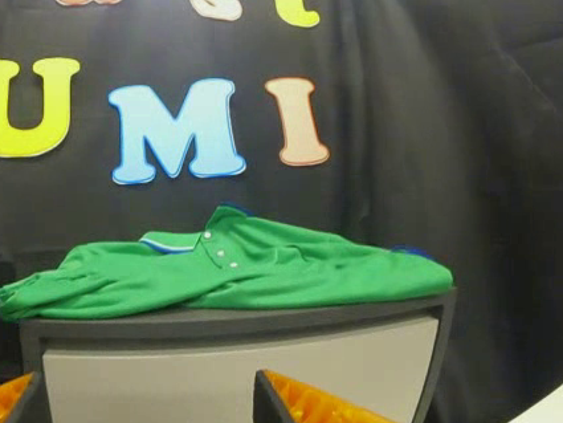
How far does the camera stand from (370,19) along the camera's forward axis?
124.8 cm

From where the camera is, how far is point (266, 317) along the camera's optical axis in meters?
0.317

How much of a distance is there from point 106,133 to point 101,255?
2.322ft

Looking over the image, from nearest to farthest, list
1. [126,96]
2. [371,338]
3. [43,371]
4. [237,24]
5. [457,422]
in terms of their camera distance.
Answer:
[43,371]
[371,338]
[457,422]
[126,96]
[237,24]

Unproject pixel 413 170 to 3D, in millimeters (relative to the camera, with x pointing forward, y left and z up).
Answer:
(1112, -355, 118)

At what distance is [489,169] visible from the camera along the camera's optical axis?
917 millimetres

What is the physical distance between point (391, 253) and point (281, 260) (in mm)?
119

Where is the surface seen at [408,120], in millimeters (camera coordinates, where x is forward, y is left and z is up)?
(1130, -357, 274)

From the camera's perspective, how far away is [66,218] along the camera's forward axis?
99.2cm

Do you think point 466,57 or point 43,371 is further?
point 466,57

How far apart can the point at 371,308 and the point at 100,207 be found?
2.877ft

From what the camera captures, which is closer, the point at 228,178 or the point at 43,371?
the point at 43,371

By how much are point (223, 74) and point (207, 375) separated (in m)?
1.052

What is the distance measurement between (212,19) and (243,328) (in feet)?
3.826

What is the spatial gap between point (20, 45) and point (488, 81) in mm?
1217

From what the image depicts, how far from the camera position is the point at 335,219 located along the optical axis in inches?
48.98

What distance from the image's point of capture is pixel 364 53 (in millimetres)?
1282

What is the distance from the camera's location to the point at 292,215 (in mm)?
1202

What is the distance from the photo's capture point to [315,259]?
49.7 centimetres

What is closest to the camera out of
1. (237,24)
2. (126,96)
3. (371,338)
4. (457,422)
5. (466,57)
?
(371,338)

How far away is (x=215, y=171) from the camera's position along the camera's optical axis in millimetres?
1143

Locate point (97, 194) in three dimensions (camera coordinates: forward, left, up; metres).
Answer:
(1.034, 0.466, 0.050)

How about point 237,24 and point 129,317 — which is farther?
point 237,24
